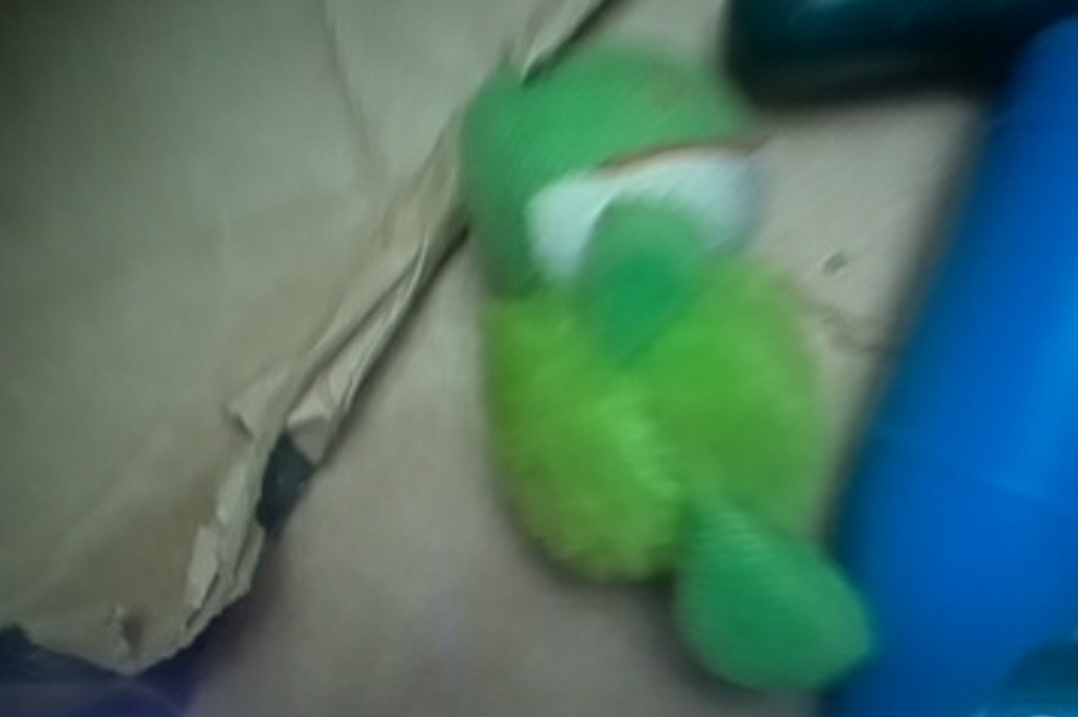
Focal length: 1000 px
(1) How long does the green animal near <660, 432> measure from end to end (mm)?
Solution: around 68 mm
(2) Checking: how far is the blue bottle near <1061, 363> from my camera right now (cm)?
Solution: Approximately 10.4 cm.
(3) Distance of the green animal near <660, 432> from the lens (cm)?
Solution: It's about 10.1 cm away.
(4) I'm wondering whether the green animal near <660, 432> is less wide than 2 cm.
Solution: no
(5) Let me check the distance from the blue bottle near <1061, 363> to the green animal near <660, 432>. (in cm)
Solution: It comes to 4.4 cm.
